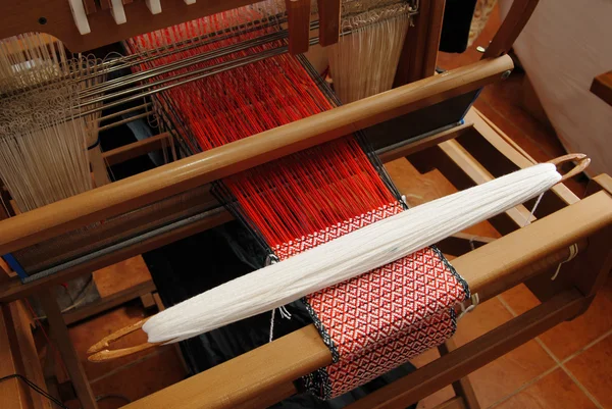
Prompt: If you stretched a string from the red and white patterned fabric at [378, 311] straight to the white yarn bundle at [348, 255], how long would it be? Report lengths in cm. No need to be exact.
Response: They're about 7 centimetres apart.

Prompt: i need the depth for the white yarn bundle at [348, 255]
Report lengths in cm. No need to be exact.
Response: About 102 centimetres.

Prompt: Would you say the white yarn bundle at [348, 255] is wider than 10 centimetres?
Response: no

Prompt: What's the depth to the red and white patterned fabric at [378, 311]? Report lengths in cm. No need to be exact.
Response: That's 101 centimetres.

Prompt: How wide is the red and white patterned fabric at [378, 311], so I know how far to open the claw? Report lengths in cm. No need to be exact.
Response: I'd put it at 18 centimetres.

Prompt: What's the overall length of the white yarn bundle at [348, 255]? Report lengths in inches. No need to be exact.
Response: Estimated 19 inches.

